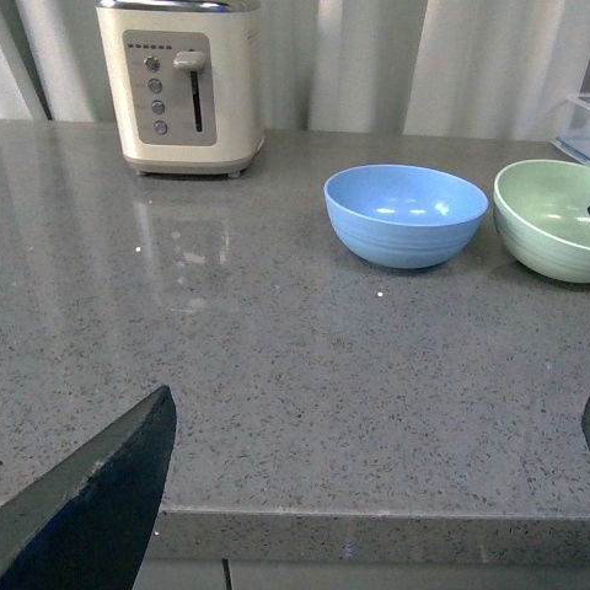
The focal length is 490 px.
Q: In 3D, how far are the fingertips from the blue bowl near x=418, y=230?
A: 0.269 metres
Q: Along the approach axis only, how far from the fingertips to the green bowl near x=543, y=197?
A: 0.380 metres
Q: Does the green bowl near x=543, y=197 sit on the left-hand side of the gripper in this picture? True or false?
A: false
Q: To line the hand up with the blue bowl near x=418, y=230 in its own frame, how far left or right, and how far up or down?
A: right by 0.056 metres, down by 0.063 metres
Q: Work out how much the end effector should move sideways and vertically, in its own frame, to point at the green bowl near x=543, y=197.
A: right by 0.198 metres, down by 0.078 metres
